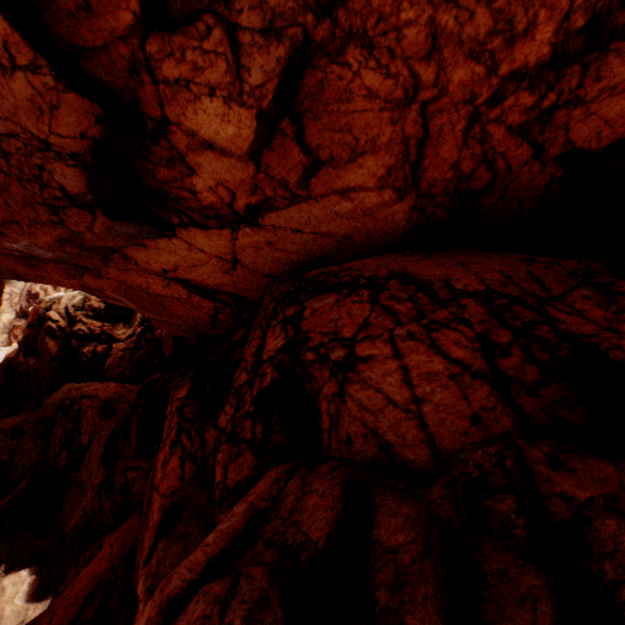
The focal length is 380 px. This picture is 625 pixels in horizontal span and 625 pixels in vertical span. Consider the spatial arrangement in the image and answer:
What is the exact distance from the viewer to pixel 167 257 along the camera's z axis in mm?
9573

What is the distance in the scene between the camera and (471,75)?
528 centimetres

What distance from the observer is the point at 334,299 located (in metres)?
6.30

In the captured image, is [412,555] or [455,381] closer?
[412,555]

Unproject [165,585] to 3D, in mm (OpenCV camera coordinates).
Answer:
(-1297, 2371, 3448)

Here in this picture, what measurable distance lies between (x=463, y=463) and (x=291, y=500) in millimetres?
1880

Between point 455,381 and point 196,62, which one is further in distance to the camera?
point 196,62

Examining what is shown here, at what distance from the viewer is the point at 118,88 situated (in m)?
5.68

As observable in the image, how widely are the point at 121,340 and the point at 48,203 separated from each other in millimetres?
33705

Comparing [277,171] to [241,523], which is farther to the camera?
[277,171]

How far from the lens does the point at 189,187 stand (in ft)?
23.9

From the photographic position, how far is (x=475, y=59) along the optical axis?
5.12 meters

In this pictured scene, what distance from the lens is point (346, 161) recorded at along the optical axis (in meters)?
6.52

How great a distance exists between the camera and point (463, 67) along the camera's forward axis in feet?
17.1

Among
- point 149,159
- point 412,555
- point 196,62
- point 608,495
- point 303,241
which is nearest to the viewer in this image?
point 412,555

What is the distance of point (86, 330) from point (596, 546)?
42.4 m

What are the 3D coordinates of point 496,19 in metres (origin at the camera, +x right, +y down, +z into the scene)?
(2.35, -3.76, 4.76)

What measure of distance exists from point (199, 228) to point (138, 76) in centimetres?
333

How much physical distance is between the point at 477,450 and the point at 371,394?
53.3 inches

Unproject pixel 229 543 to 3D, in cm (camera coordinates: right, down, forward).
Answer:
(-77, 212, 364)

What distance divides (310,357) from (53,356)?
37635mm

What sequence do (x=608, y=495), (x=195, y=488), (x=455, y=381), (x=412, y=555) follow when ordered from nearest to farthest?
(x=412, y=555) → (x=608, y=495) → (x=455, y=381) → (x=195, y=488)

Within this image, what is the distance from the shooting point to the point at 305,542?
346 centimetres
